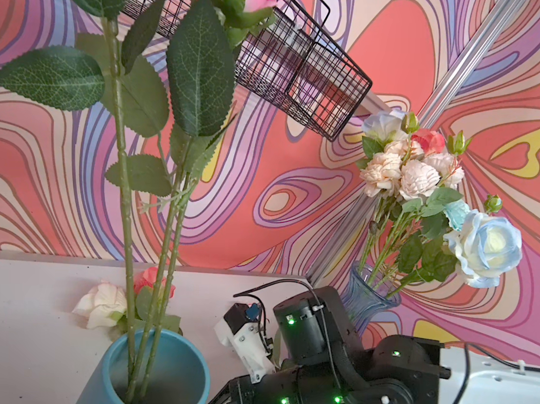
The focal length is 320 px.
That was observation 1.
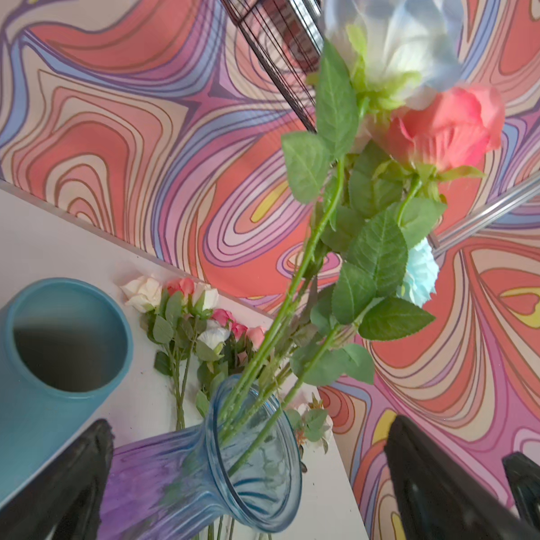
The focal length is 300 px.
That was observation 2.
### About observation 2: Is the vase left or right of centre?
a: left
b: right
a

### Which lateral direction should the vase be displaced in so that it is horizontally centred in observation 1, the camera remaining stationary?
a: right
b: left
b

